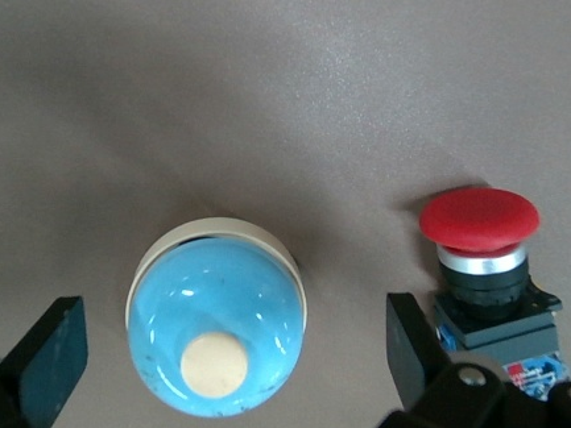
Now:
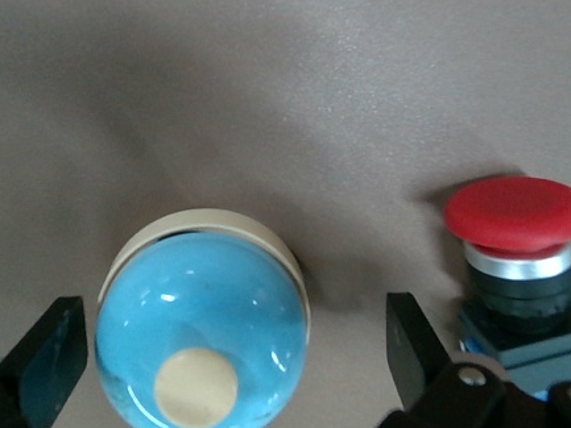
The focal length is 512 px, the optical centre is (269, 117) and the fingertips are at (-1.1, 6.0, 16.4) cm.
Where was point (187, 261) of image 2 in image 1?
[203, 262]
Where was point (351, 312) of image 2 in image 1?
[341, 302]
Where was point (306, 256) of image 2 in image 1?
[302, 255]
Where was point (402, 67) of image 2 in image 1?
[384, 97]
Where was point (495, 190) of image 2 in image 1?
[462, 200]
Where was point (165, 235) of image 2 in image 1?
[184, 240]
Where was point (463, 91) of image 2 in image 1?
[435, 116]
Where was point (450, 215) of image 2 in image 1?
[425, 221]
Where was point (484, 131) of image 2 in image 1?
[454, 149]
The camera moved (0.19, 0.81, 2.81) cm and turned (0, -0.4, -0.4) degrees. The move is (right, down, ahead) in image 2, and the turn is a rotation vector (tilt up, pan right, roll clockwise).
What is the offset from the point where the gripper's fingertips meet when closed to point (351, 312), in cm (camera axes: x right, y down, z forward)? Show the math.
In image 1: (341, 302)
Lens distortion: small
Corrected for the turn = (341, 302) rotated by (0, 0.4, 0.4) degrees = (343, 303)
Shift in y = 303 − 312 = -9 px, too small to triangulate
Estimated depth ≈ 16.3 cm
Right of the camera = (x − centre x) × depth ÷ focal length = (351 − 269) × 16.3 ÷ 512 = 2.6 cm
Down from the camera = (y − centre y) × depth ÷ focal length = (312 − 117) × 16.3 ÷ 512 = 6.2 cm
Offset = (right, down, depth) − fingertips = (2.6, 6.2, 16.3) − (-1.1, 6.0, 16.4) = (3.7, 0.2, -0.1) cm
Would the fingertips close on that exact spot? maybe
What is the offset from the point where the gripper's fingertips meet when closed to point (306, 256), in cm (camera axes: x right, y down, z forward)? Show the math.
In image 1: (302, 255)
Lens distortion: small
Corrected for the turn = (302, 255) rotated by (0, 0.4, 0.4) degrees = (305, 255)
Shift in x = 305 − 306 = -1 px, too small to triangulate
Estimated depth ≈ 16.0 cm
Right of the camera = (x − centre x) × depth ÷ focal length = (306 − 269) × 16.0 ÷ 512 = 1.2 cm
Down from the camera = (y − centre y) × depth ÷ focal length = (256 − 117) × 16.0 ÷ 512 = 4.3 cm
Offset = (right, down, depth) − fingertips = (1.2, 4.3, 16.0) − (-1.1, 6.0, 16.4) = (2.3, -1.7, -0.4) cm
Would the fingertips close on that exact spot? maybe
